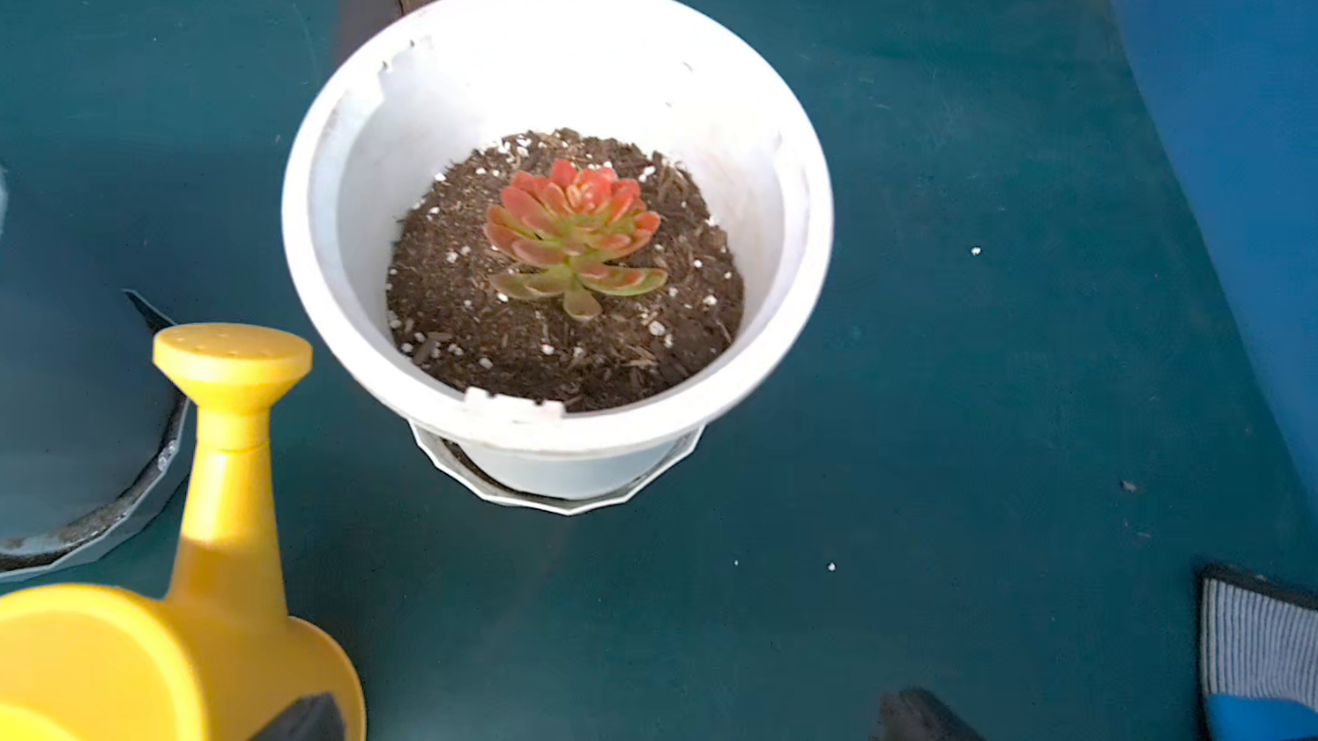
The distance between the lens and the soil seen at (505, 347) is 21.5 cm.
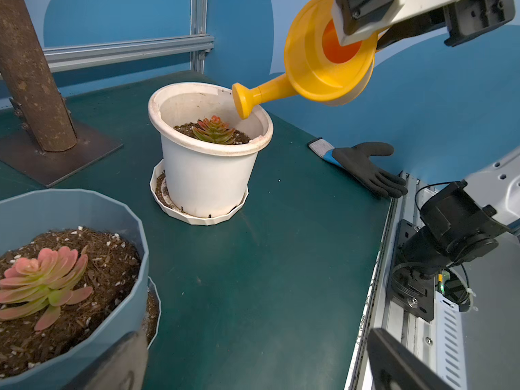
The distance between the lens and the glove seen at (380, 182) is 52.2 cm.
